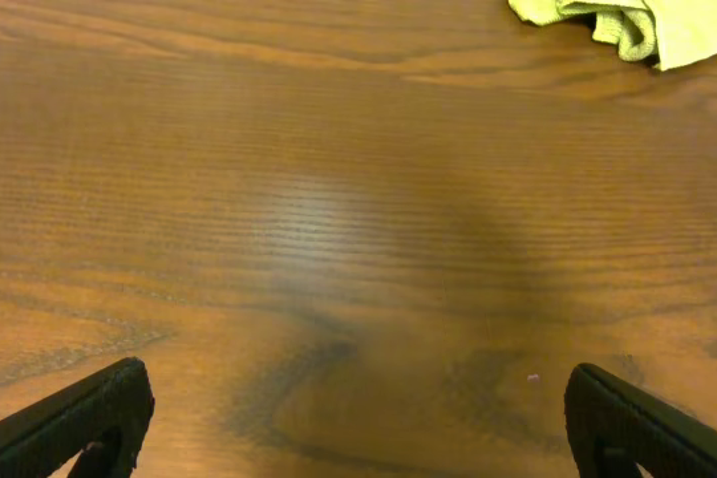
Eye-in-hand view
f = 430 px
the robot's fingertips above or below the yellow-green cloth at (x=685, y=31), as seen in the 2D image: below
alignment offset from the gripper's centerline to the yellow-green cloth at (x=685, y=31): right 24.0 cm; up 7.9 cm
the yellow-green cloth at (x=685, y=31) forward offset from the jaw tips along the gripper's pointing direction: 27.4 cm
